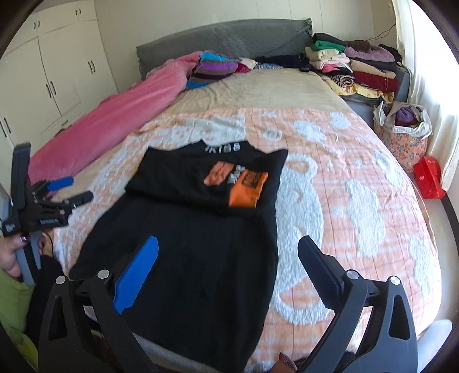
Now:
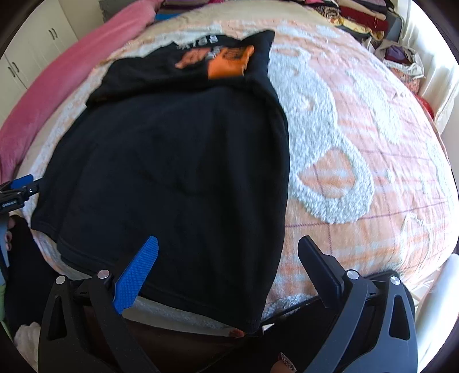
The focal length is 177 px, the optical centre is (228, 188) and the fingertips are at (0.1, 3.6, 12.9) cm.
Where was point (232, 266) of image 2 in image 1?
[230, 341]
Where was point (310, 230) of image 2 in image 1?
[281, 327]
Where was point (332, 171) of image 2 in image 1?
[304, 291]
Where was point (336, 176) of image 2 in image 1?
[307, 294]
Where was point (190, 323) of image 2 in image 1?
[196, 370]
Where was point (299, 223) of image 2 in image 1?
[275, 322]
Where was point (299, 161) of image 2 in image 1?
[282, 286]
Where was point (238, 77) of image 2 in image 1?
[251, 209]
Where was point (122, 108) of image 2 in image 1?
[160, 213]
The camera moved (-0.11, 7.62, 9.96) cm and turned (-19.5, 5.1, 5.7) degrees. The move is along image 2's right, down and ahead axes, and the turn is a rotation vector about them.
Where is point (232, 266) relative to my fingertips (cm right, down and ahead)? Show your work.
Same point in image 1: (230, 341)
Lens distortion: too large to triangulate
Depth by eye ≈ 13.1 cm
Right of the camera ≈ 0.3 cm
Down from the camera ≈ 6.2 cm
From the fingertips = (right, down, depth) - fingertips = (0.3, 6.2, 13.1) - (0.1, 3.6, 12.9) = (0.2, 2.6, 0.2) cm
Between the fingers? no
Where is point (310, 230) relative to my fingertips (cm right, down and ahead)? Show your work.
Same point in image 1: (281, 327)
Lens distortion: too large to triangulate
Depth by eye ≈ 13.5 cm
Right of the camera ≈ 7.0 cm
Down from the camera ≈ 3.6 cm
From the fingertips = (right, down, depth) - fingertips = (7.0, 3.6, 13.5) - (0.1, 3.6, 12.9) = (6.9, 0.0, 0.6) cm
Between the fingers? no
